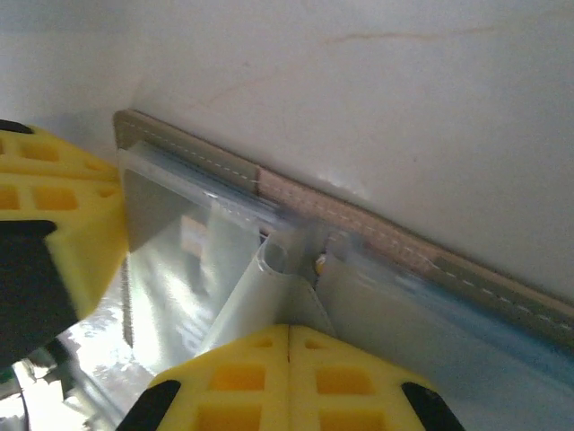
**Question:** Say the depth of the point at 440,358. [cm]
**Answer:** The distance from the camera to the point at 440,358 comes out to 7.5 cm.

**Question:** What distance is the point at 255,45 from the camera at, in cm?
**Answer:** From the viewpoint of this photo, the point at 255,45 is 7.7 cm away.

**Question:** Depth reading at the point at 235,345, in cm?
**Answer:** The depth of the point at 235,345 is 7.7 cm.

